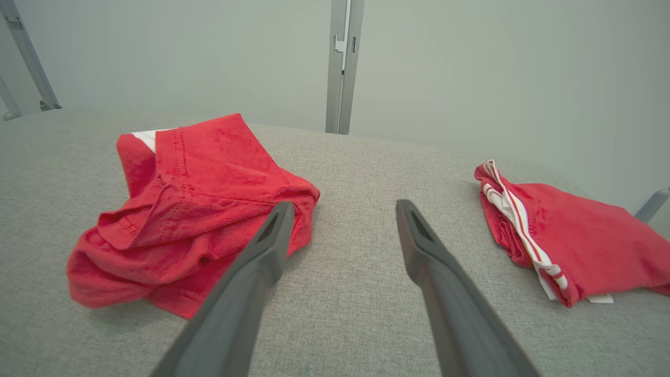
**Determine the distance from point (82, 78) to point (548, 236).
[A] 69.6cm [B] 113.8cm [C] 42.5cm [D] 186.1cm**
B

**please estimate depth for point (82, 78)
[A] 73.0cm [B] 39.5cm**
A

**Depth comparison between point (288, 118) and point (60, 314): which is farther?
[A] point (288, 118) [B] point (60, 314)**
A

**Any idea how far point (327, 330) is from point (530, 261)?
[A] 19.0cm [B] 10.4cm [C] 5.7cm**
A

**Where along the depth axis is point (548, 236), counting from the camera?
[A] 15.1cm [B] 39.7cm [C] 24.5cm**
C

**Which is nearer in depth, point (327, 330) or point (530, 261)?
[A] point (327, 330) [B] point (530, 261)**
A

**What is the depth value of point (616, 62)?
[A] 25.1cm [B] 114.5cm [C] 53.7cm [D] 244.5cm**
C

